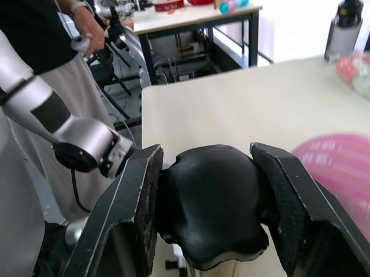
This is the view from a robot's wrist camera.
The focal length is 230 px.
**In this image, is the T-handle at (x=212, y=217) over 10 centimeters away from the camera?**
No.

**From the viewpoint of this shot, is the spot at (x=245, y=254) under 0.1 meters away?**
Yes.

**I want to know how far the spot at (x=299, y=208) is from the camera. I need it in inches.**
The depth is 2.4 inches.

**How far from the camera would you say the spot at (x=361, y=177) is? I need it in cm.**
It's 23.5 centimeters away.

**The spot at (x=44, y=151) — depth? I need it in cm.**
Its depth is about 75.3 centimeters.

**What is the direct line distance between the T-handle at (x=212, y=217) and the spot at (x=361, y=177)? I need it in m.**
roughly 0.246 meters

